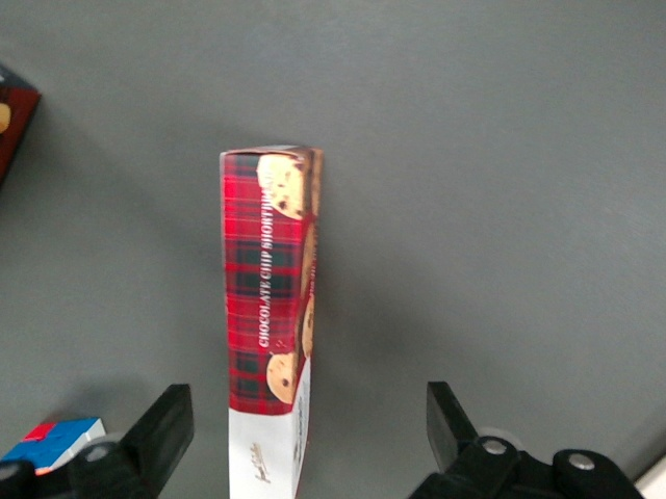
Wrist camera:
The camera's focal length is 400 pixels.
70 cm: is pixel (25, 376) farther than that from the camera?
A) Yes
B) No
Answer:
B
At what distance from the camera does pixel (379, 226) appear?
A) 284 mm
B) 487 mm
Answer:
A
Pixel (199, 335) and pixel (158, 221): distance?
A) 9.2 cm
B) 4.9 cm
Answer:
A
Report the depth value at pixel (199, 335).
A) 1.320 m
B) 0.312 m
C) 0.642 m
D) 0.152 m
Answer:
B
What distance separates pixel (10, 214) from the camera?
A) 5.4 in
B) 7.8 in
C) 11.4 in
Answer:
C
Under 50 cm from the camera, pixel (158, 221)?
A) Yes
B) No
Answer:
A
